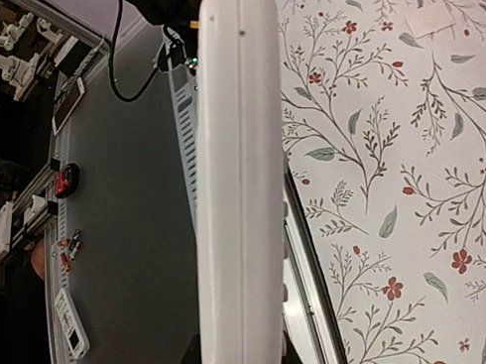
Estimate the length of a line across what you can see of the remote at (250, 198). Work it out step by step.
Actual span ≈ 1.6 cm
Edge pixels: (196, 198), (283, 198)
Span in pixels = 283 - 196 = 87 px
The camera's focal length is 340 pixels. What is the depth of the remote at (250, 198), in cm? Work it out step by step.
Distance = focal length * actual span / span in pixels = 340 * 1.6 / 87 = 6.3 cm
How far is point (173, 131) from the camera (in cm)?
48.6
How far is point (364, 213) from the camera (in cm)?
29.0
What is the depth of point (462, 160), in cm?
24.8
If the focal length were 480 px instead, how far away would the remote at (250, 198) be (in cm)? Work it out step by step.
Distance = focal length * actual span / span in pixels = 480 * 1.6 / 87 = 8.8 cm
